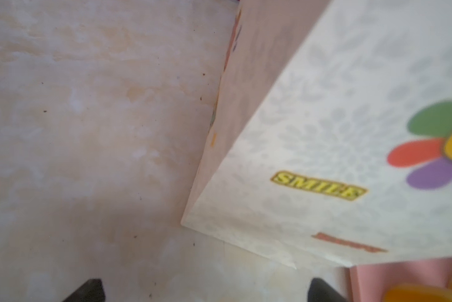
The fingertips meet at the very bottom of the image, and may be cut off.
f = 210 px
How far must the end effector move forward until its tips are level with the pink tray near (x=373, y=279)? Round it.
3 inches
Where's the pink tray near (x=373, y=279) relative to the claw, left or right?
Right
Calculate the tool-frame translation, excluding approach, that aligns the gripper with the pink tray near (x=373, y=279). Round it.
Right by 6 inches and down by 3 inches
